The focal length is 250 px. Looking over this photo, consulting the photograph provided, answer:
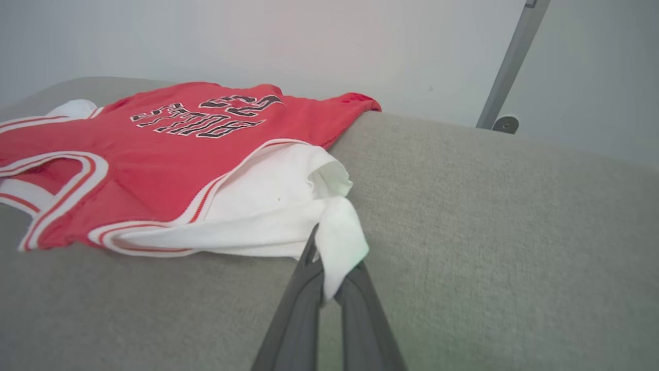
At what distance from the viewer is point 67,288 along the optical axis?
0.178 meters

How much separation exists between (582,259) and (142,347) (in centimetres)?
32.0

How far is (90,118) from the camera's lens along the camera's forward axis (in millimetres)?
301

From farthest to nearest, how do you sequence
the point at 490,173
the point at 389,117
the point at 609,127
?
the point at 609,127 > the point at 389,117 > the point at 490,173

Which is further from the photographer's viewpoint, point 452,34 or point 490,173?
point 452,34

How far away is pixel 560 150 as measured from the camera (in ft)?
0.922

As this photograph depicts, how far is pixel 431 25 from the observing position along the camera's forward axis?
38.6 centimetres

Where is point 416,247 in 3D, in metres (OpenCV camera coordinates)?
(0.067, 0.048, 0.195)

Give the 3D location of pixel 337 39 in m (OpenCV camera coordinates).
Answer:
(0.017, -0.259, 0.447)

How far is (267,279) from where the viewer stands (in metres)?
0.178

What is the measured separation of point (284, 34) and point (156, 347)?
49.7 cm

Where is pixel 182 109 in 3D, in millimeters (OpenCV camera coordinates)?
(-182, -94, 314)

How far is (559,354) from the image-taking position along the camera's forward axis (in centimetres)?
14.7

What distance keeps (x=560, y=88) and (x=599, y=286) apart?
1.200 feet

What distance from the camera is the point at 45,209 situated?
20.1 cm

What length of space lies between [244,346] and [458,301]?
141mm

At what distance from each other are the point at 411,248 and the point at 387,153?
111mm

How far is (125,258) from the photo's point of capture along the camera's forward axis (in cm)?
19.2

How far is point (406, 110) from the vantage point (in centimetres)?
51.0

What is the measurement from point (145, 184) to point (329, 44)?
1.262ft

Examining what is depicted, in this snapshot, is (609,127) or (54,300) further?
(609,127)

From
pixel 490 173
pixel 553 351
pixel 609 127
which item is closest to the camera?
pixel 553 351

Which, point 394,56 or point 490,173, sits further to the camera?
point 394,56
